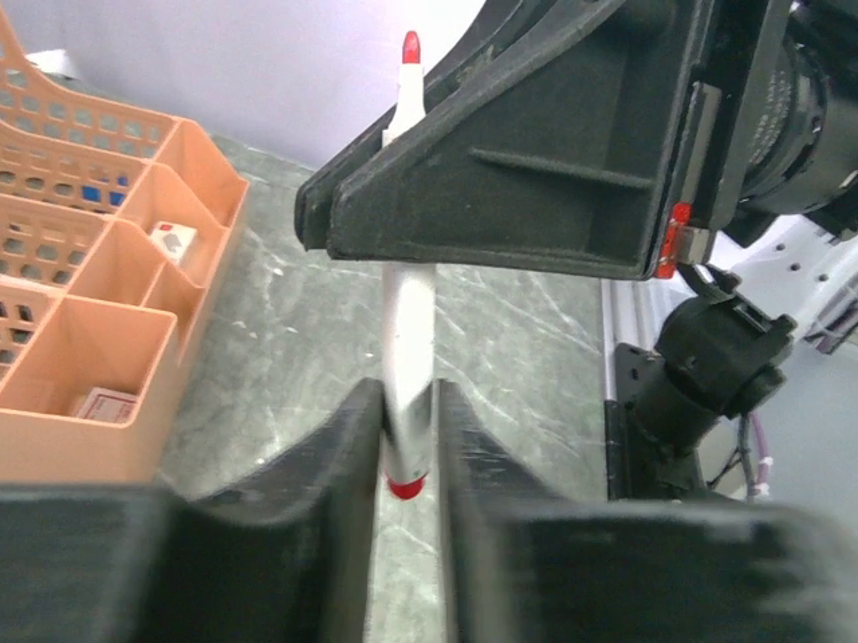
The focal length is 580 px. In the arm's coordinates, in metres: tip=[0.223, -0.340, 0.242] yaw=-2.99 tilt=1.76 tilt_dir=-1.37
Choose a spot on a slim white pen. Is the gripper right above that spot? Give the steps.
Slim white pen: pixel (406, 277)
Spot straight below the gripper: (411, 392)
Gap right in the image ≈ -0.009 m
Gap up in the image ≈ -0.001 m
Image right, in the arm's axes = (cos(yaw), sin(yaw)) = (cos(-2.99), sin(-2.99)) = (-0.989, -0.151)
Image up, in the arm's axes = (-sin(yaw), cos(yaw)) = (0.151, -0.989)
Move = gap right × image right + gap up × image up = -0.009 × (-0.989, -0.151) + (-0.001) × (0.151, -0.989) = (0.009, 0.002) m
Target = tip + move = (0.223, -0.340) + (0.009, 0.002) = (0.232, -0.338) m
Length of the move = √(0.009² + 0.002²) = 0.009 m
Lined up (within 0.02 m)? 0.009 < 0.02, so yes
